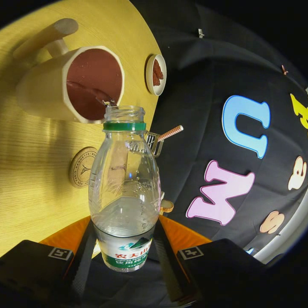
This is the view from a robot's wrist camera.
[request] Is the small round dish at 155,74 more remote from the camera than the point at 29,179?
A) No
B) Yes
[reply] B
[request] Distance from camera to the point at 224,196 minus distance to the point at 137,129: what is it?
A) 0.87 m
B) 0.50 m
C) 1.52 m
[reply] B
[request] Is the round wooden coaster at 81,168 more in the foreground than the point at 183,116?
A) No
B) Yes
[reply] B
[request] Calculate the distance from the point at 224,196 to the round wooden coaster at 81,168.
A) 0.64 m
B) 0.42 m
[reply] A
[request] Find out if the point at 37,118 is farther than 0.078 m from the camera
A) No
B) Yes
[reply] B
